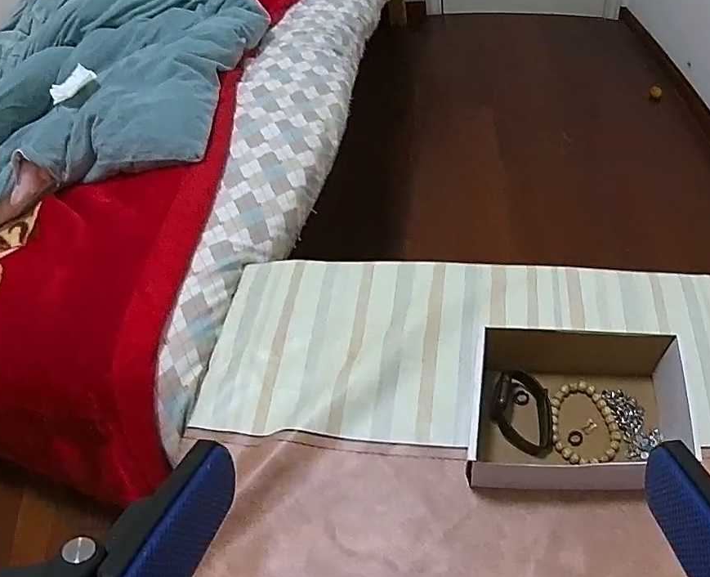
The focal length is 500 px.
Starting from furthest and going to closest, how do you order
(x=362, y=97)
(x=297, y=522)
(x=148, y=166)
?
(x=362, y=97)
(x=148, y=166)
(x=297, y=522)

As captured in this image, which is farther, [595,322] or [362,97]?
[362,97]

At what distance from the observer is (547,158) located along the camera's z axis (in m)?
1.310

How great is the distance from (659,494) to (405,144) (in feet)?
4.698

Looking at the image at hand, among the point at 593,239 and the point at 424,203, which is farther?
the point at 424,203

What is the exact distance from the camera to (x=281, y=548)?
383mm

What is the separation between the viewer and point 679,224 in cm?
108.6

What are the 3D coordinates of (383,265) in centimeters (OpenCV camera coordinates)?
(3.2, -2.6, 56.4)

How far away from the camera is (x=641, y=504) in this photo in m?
0.345

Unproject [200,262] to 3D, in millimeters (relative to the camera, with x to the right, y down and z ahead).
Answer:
(-181, -30, 566)

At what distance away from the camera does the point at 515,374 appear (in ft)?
1.386

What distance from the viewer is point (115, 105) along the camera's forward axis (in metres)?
0.682

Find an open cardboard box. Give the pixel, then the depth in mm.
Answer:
[564,472], 329 mm

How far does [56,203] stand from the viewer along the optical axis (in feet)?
2.230

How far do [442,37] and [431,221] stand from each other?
1.162m

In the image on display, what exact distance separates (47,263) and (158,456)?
30.6 cm

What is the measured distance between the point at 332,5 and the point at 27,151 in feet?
2.589

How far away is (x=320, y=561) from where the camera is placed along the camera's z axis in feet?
1.222
